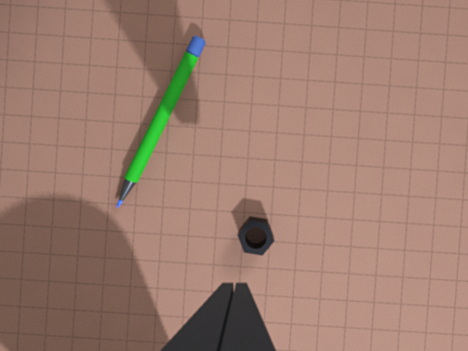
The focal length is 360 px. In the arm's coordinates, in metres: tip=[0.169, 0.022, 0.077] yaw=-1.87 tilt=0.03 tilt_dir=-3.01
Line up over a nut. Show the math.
Nut: at (256, 246)
Spot straight below the gripper: (241, 242)
Error right in the picture ≈ 0.008 m
Error up in the picture ≈ -0.001 m
Picture right, in the arm's axes = (cos(yaw), sin(yaw)) = (cos(-1.87), sin(-1.87)) = (-0.295, -0.956)
Picture up, in the arm's axes = (-sin(yaw), cos(yaw)) = (0.956, -0.295)
Move = error right × picture right + error up × picture up = 0.008 × (-0.295, -0.956) + (-0.001) × (0.956, -0.295) = (-0.003, -0.007) m
New position = tip + move = (0.169, 0.022) + (-0.003, -0.007) = (0.166, 0.015) m
Length of the move = √((-0.003)² + (-0.007)²) = 0.008 m
Lined up to begin with (within 0.02 m)? 0.008 < 0.02, so yes
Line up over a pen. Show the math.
Pen: at (162, 115)
Spot straight below the gripper: (241, 242)
Error right in the picture ≈ -0.039 m
Error up in the picture ≈ 0.064 m
Picture right, in the arm's axes = (cos(yaw), sin(yaw)) = (cos(-1.87), sin(-1.87)) = (-0.295, -0.956)
Picture up, in the arm's axes = (-sin(yaw), cos(yaw)) = (0.956, -0.295)
Move = error right × picture right + error up × picture up = -0.039 × (-0.295, -0.956) + 0.064 × (0.956, -0.295) = (0.073, 0.018) m
New position = tip + move = (0.169, 0.022) + (0.073, 0.018) = (0.242, 0.040) m
Length of the move = √(0.073² + 0.018²) = 0.075 m
Lined up to begin with (within 0.02 m)? 0.075 ≥ 0.02, so no
